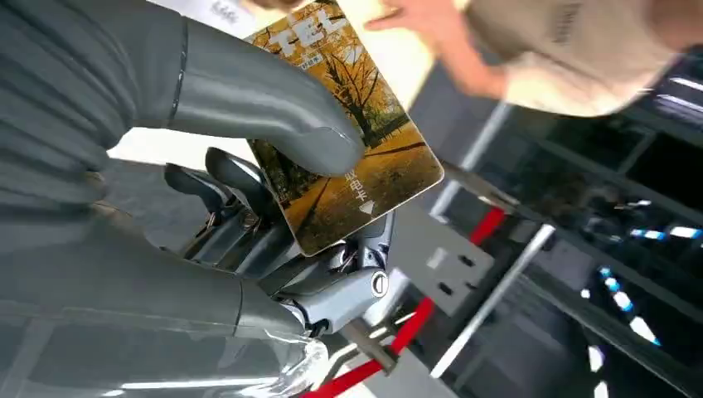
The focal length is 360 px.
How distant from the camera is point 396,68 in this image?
1.861ft

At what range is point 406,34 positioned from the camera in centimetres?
54.5

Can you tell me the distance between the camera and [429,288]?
1.039 meters

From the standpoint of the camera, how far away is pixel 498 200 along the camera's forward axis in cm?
139.7
